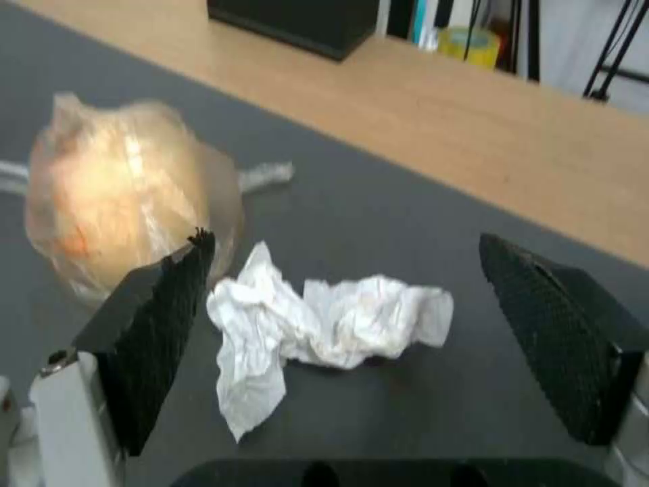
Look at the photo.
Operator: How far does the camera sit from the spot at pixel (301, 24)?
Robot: 402 mm.
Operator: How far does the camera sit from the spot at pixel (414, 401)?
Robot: 151 mm.
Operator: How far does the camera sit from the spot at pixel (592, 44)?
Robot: 2011 mm.
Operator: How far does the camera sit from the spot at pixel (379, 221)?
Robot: 223 mm.
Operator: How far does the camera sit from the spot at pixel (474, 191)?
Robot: 254 mm.
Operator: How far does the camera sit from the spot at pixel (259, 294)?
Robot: 146 mm.
